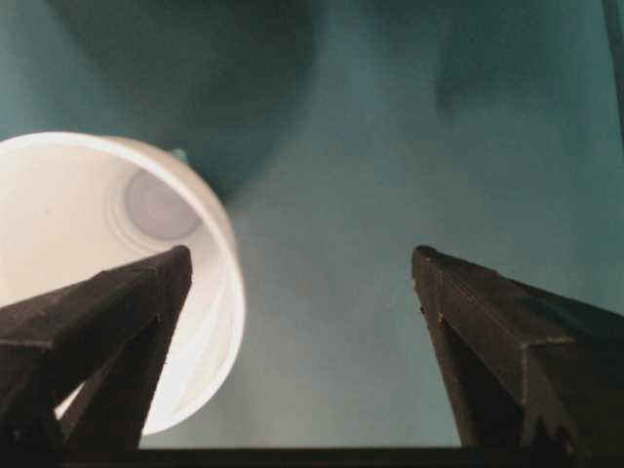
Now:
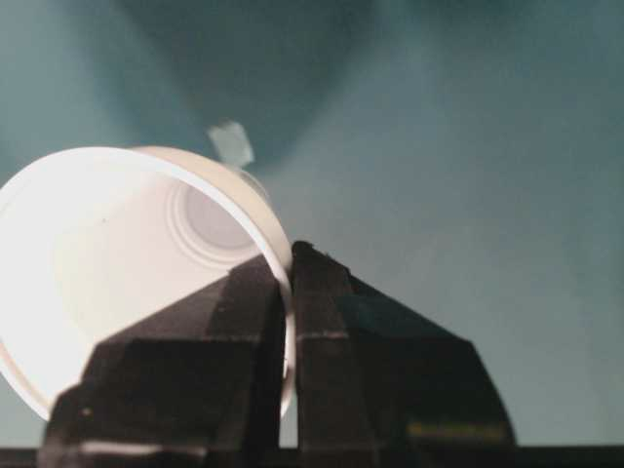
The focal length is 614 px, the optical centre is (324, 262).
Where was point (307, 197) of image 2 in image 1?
[254, 232]
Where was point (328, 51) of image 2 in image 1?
[276, 73]
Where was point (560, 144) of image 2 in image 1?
[524, 177]
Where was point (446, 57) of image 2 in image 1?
[403, 82]
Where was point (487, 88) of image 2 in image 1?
[448, 116]
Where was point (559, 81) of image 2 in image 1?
[523, 110]
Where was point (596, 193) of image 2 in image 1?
[562, 230]
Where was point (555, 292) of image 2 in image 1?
hidden
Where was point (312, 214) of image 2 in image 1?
[260, 251]
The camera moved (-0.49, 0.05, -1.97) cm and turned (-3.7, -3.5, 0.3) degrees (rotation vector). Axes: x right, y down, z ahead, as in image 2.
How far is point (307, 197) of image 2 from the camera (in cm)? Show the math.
In image 1: (254, 232)
Lens distortion: small
Without the rotation = (254, 232) rotated by (3.7, 3.5, -0.3) degrees = (291, 193)
Disparity in x = 291 − 307 = -16 px
Pixels from centre = 291 − 324 = -33 px
Depth = (focal length × move right − pixels from centre × move ahead) / disparity = (614 × (-0.49) − (-33) × (-1.97)) / (-16) = (-300.86 − 65.01) / (-16) = -365.87 / (-16) = 22.9 cm
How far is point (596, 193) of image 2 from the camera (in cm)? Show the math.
In image 1: (562, 230)
Lens distortion: small
Without the rotation = (562, 230) rotated by (3.7, 3.5, -0.3) degrees = (607, 187)
Disparity in x = 607 − 596 = 11 px
Pixels from centre = 607 − 324 = 283 px
Depth = (focal length × move right − pixels from centre × move ahead) / disparity = (614 × (-0.49) − 283 × (-1.97)) / 11 = (-300.86 − (-557.51)) / 11 = 256.65 / 11 = 23.3 cm
